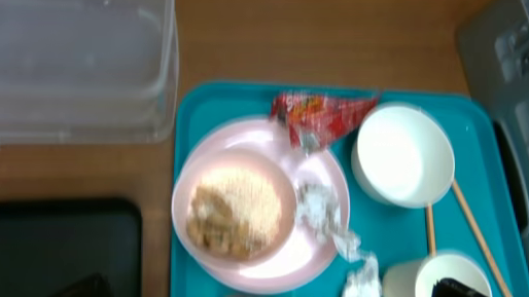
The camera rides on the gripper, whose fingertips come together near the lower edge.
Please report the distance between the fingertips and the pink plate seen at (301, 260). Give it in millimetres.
roughly 270 millimetres
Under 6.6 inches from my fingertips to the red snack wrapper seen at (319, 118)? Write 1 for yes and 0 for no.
0
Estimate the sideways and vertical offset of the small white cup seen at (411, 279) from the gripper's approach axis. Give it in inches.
The sideways and vertical offset from the gripper's axis to the small white cup seen at (411, 279) is 5.0 inches right and 6.0 inches down.
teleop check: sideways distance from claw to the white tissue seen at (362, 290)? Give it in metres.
For the white tissue seen at (362, 290): 0.094 metres right.
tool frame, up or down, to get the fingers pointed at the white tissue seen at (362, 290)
In the gripper frame, pointing straight at the white tissue seen at (362, 290) requires the gripper to move down.
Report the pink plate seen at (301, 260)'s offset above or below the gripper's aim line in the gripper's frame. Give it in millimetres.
In the tool frame, the vertical correction needed to align with the pink plate seen at (301, 260) is 169 millimetres down.
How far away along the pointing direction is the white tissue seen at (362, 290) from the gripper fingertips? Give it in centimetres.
Something like 19.0 centimetres.
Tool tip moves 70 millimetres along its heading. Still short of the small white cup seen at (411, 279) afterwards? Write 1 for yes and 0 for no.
1
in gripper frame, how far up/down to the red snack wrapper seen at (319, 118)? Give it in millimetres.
The up/down offset of the red snack wrapper seen at (319, 118) from the tool axis, in the gripper frame, is 41 millimetres down.
